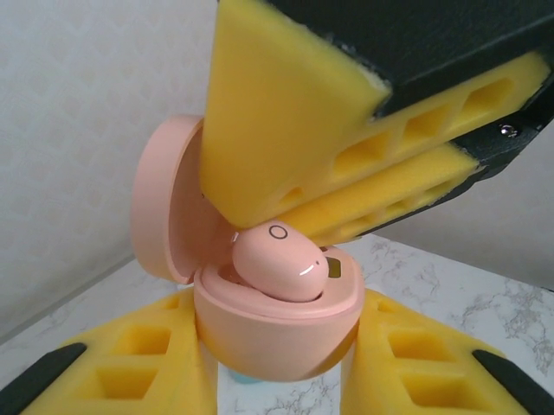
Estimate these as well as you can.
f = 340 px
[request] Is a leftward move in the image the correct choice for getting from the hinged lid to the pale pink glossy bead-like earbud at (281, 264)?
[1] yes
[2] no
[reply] [2]
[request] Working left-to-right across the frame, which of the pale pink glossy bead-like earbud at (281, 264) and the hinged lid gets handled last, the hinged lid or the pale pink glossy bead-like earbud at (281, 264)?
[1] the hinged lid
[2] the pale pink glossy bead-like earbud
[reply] [2]
